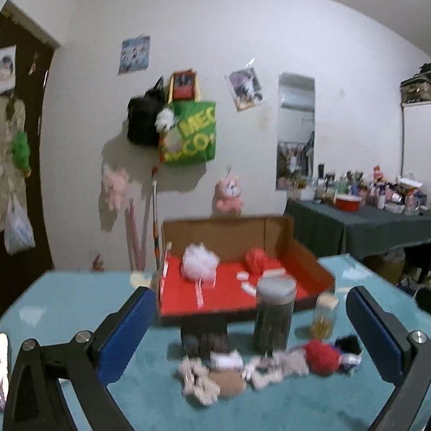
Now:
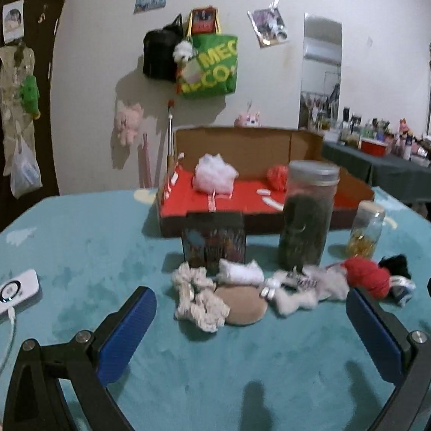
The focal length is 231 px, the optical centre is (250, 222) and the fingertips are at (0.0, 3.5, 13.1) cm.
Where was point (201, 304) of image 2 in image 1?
[200, 386]
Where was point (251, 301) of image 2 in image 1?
[234, 382]
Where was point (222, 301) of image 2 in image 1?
[214, 384]
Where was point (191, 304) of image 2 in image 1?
[193, 387]
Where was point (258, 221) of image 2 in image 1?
[237, 314]
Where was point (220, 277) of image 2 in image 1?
[211, 365]
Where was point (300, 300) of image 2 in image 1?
[269, 379]
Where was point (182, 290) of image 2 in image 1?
[186, 377]
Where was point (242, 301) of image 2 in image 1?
[228, 382]
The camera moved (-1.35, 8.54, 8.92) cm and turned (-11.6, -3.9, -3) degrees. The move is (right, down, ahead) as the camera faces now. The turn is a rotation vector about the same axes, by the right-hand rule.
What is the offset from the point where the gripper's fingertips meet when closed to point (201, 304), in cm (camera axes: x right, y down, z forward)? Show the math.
In image 1: (200, 386)
Lens distortion: too large to triangulate
Estimated depth ≈ 19.3 cm
Right of the camera ≈ -4.4 cm
Down from the camera ≈ 7.3 cm
Offset = (right, down, depth) - fingertips = (-4.4, 7.3, 19.3) - (0.0, 3.5, 13.1) = (-4.4, 3.8, 6.2) cm
Between the fingers? no
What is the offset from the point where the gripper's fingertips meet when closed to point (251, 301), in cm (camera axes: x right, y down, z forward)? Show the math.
In image 1: (234, 382)
Lens distortion: too large to triangulate
Estimated depth ≈ 21.4 cm
Right of the camera ≈ 0.1 cm
Down from the camera ≈ 7.7 cm
Offset = (right, down, depth) - fingertips = (0.1, 7.7, 21.4) - (0.0, 3.5, 13.1) = (0.1, 4.2, 8.3) cm
Between the fingers? no
